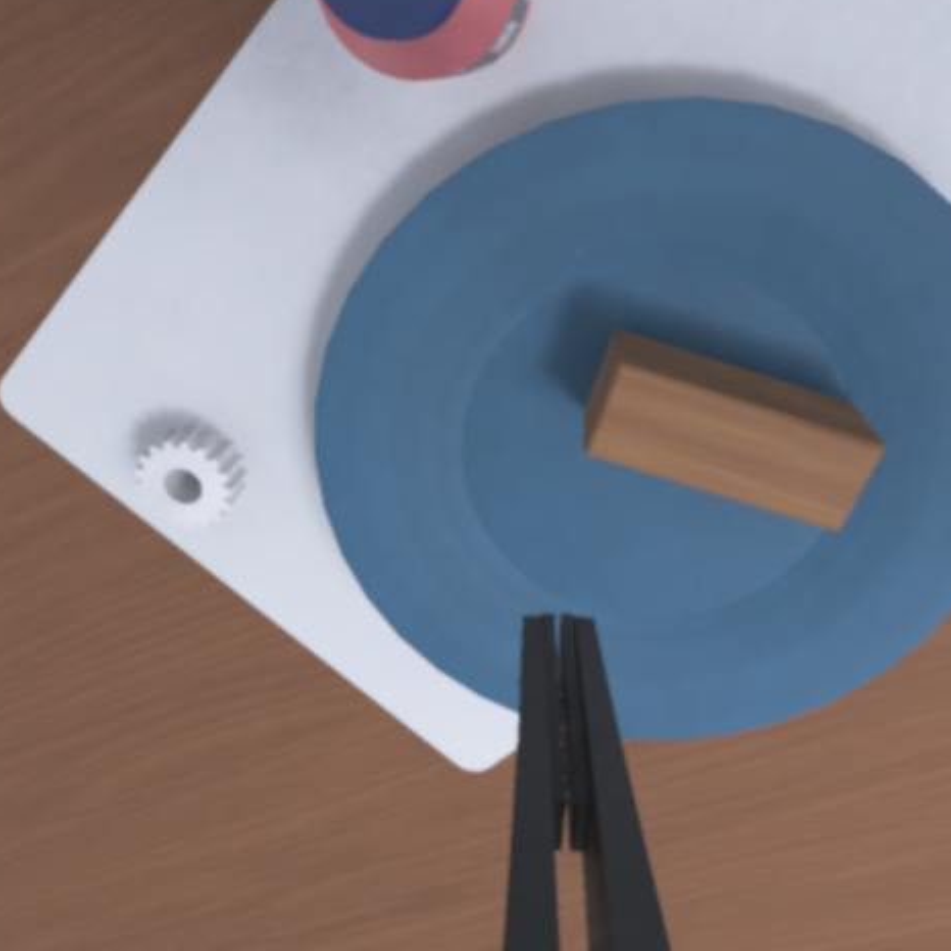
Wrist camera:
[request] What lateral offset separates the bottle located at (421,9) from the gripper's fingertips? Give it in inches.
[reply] 1.1 inches left, roughly.
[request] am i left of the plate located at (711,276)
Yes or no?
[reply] yes
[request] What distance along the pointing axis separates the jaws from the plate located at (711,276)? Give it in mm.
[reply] Approx. 154 millimeters.
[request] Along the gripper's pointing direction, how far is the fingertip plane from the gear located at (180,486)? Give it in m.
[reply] Approx. 0.158 meters.
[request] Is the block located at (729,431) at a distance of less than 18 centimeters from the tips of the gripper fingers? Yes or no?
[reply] yes
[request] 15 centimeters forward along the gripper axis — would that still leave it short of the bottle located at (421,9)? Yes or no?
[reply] no
